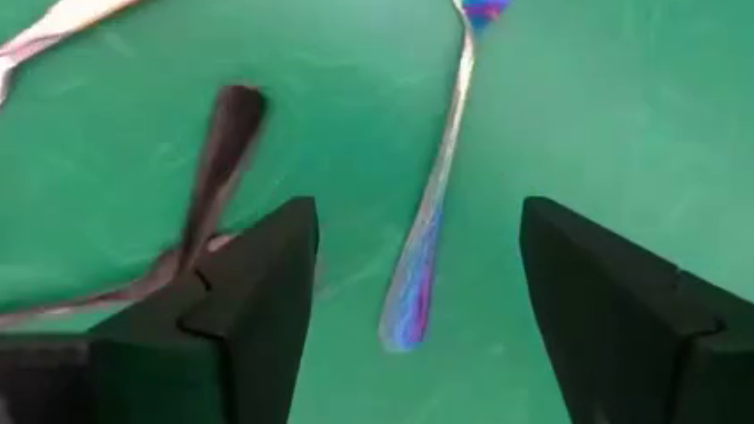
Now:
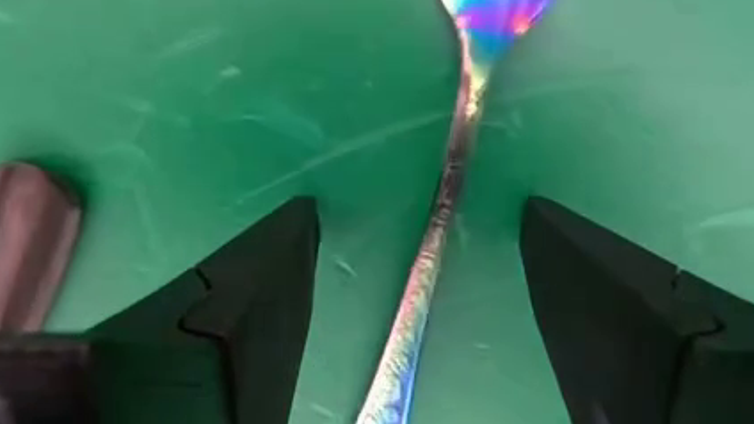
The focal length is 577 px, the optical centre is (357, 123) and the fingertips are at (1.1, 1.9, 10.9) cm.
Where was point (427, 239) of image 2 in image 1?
[448, 133]
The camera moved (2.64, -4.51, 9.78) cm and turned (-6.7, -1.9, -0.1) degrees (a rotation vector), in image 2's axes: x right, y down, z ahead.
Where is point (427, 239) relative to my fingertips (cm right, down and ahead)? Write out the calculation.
Same point in image 1: (448, 133)
Lens distortion: small
Corrected for the turn = (448, 133) rotated by (6.7, 1.9, 0.1) degrees = (468, 65)
Shift in y = 65 - 239 = -174 px
Pixels from centre = 65 - 123 = -58 px
Depth = (focal length · move down - pixels from centre · move ahead) / shift = (577 · (-4.51) - (-58) · 9.78) / (-174) = (-2602.27 - (-567.24)) / (-174) = -2035.03 / (-174) = 11.7 cm
Right of the camera = (x - centre x) · depth / focal length = (427 - 357) · 11.7 / 577 = 1.4 cm
Down from the camera = (y - centre y) · depth / focal length = (239 - 123) · 11.7 / 577 = 2.4 cm
Offset = (right, down, depth) - fingertips = (1.4, 2.4, 11.7) - (1.1, 1.9, 10.9) = (0.3, 0.5, 0.8) cm
Would the fingertips close on that exact spot? maybe
